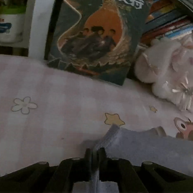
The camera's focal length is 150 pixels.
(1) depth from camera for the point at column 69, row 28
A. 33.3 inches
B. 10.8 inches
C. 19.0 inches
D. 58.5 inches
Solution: B
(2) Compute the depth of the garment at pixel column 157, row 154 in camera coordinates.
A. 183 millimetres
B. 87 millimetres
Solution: A
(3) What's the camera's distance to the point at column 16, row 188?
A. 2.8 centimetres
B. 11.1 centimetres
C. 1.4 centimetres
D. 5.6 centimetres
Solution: D
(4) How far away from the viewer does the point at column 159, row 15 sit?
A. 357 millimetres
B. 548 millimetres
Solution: A
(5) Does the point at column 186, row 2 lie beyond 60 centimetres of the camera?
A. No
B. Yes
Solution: A
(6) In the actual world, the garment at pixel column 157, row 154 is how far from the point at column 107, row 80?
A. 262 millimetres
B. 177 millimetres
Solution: B
